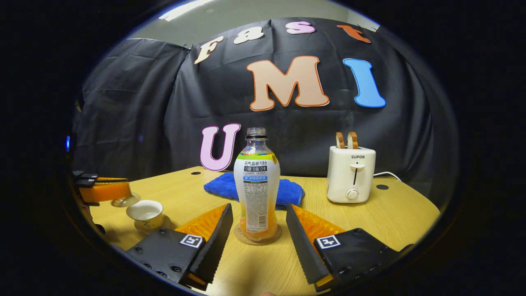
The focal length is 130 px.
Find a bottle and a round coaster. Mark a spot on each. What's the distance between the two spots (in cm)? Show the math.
Bottle: at (256, 165), depth ≈ 15.3 cm
Round coaster: at (240, 235), depth ≈ 20.1 cm
Offset in the image plane ≈ 17.3 cm
Depth offset = 20.1 − 15.3 = 4.8 cm
Straight-line distance = √(offset in the image plane² + depth offset²) = √(17.3² + 4.8²) = 18.0 cm
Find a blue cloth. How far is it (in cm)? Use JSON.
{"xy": [220, 186], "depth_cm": 41.8}
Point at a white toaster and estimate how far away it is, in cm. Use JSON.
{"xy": [351, 161], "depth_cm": 27.5}
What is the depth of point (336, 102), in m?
0.488
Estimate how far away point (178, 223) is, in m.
0.213
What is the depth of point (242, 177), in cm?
15.5
